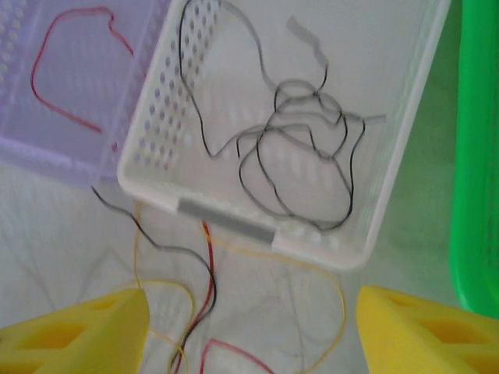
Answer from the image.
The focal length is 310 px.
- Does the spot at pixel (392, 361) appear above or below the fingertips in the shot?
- below
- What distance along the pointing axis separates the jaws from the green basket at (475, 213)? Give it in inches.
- about 3.2 inches
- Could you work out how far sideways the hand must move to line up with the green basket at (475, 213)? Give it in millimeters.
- right 130 millimeters
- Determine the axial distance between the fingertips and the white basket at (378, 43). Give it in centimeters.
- about 25.2 centimeters
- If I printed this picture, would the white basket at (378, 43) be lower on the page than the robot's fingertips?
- no
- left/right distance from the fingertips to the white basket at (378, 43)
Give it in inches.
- right 4.8 inches
